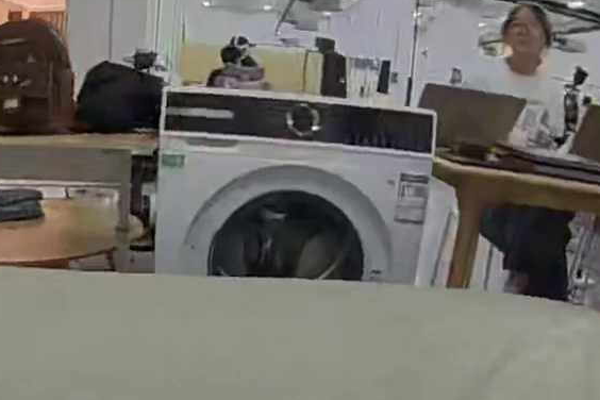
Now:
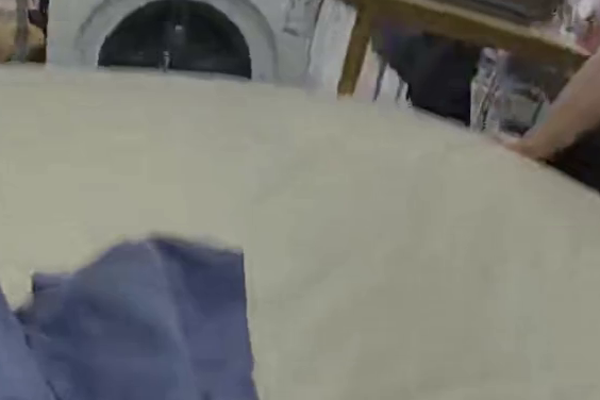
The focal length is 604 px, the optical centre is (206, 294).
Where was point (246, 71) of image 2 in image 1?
[359, 263]
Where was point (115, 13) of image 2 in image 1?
[224, 208]
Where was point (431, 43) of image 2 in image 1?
[524, 211]
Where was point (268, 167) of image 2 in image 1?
out of view
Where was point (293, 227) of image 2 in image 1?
out of view
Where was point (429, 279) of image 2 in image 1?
out of view
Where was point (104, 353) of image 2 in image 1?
out of view
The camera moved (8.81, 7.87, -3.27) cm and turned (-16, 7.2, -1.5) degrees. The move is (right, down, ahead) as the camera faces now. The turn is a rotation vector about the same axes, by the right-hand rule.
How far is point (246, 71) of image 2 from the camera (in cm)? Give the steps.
Same point in image 1: (359, 263)
Lens distortion: too large to triangulate
Depth by eye: about 131.2 cm
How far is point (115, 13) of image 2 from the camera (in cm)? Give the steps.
Same point in image 1: (224, 208)
Lens distortion: too large to triangulate
Depth by eye: about 120.3 cm
